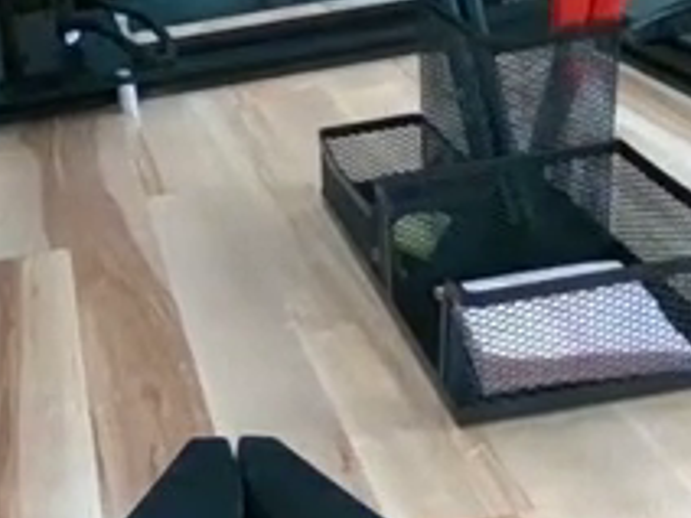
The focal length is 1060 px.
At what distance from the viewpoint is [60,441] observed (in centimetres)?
37.0

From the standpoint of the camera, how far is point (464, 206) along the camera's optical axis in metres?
0.458

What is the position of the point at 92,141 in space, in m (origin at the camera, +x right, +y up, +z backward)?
(-0.156, 0.073, -0.637)

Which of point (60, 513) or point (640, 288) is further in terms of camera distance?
point (640, 288)

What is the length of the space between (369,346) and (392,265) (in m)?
0.039

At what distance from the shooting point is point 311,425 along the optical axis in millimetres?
377

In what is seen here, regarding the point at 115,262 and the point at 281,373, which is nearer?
the point at 281,373

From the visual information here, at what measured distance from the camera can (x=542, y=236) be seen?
0.467 metres

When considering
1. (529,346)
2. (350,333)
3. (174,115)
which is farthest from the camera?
(174,115)

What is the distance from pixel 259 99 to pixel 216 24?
15.8 cm

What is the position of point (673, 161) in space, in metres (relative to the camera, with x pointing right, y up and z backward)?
(0.159, 0.048, -0.568)

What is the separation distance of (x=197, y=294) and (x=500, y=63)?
0.158 m

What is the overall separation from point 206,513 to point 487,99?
0.376 m

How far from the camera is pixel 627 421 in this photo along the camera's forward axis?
378 mm

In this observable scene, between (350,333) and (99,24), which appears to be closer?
(350,333)

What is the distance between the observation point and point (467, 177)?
0.450m

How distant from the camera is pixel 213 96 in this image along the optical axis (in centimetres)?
69.6

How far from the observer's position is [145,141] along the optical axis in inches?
24.89

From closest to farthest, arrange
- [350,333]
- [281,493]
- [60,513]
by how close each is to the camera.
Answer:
[281,493], [60,513], [350,333]

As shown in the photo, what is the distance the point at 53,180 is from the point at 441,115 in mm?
227

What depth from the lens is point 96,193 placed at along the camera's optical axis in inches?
22.29

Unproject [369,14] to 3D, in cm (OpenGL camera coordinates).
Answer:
(1.4, 18.1, -80.8)

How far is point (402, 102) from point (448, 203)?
22.1 cm
